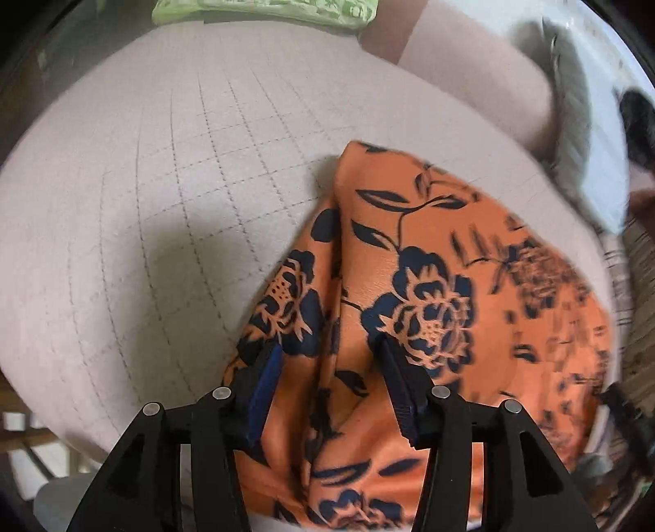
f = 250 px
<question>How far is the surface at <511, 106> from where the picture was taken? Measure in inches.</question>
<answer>13.0 in</answer>
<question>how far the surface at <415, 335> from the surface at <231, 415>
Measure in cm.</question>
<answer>8.7 cm</answer>
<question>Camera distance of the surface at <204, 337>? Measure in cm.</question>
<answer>12.5 cm</answer>
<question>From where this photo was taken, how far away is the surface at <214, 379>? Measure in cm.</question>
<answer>11.8 cm</answer>
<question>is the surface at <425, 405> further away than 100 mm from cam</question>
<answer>no</answer>
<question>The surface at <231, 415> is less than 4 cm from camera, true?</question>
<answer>no</answer>
